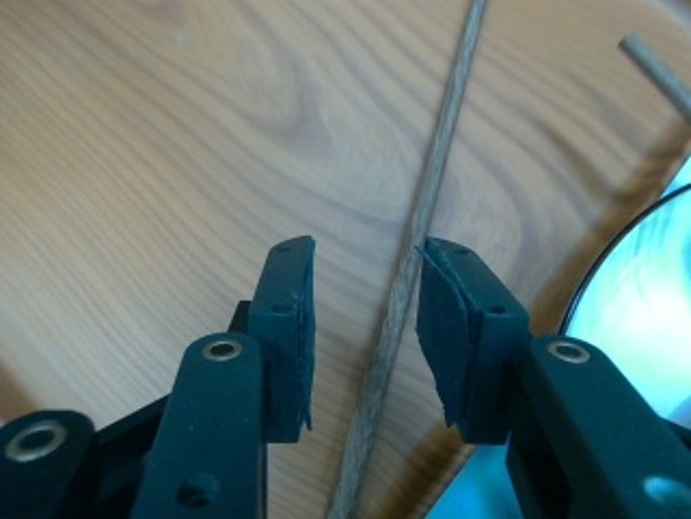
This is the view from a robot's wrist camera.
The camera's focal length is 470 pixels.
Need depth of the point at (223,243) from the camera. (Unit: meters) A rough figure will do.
0.14

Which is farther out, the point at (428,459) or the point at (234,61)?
point at (234,61)

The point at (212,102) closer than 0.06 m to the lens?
No.

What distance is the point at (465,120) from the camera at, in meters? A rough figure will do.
0.16

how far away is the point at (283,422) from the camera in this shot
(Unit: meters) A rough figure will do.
0.08

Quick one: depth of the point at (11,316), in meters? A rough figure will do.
0.13

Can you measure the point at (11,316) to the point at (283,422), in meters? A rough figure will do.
0.10

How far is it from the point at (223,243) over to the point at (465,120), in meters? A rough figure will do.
0.09

